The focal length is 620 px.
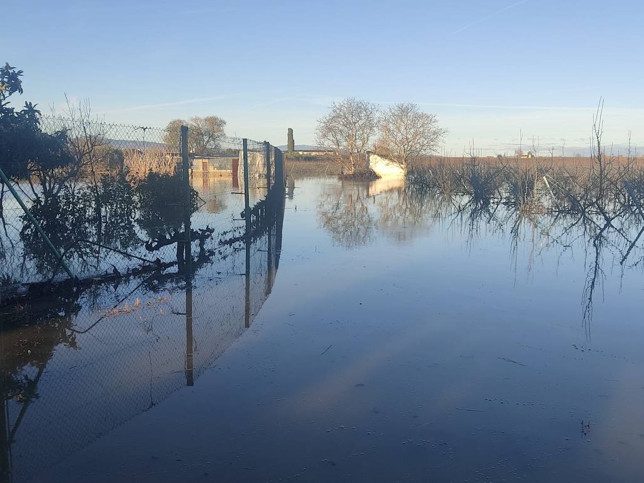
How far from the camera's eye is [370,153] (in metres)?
45.4

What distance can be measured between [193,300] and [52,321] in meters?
1.54

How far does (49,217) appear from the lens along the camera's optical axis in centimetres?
1124

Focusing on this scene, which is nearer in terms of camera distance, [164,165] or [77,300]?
[77,300]

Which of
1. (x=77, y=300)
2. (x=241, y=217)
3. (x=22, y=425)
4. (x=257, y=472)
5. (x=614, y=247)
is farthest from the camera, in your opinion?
(x=241, y=217)

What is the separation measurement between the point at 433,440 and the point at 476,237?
987 centimetres

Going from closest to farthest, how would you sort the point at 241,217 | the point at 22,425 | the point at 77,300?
the point at 22,425
the point at 77,300
the point at 241,217

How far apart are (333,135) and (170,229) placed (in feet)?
108

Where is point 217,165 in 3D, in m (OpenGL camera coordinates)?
(-5.12, 3.72, -30.67)

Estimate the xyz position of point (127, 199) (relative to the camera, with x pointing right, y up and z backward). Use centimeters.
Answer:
(-410, 88, -1315)

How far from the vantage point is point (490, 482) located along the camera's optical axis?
10.5ft

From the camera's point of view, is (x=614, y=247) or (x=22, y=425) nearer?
(x=22, y=425)

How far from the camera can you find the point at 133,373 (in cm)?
484

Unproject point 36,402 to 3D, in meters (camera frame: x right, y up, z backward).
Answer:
(-1.96, -1.11, -4.30)

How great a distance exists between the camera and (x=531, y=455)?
137 inches

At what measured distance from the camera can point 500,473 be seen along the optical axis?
3300mm

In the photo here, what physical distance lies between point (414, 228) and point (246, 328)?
9.22 metres

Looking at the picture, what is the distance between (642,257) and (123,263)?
28.1 ft

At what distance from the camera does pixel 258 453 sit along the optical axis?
351 centimetres

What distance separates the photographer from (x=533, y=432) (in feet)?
12.4

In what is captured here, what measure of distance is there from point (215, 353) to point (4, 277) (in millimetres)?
4229

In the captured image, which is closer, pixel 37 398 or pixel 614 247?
pixel 37 398

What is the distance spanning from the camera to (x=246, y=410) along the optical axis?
4.09 meters
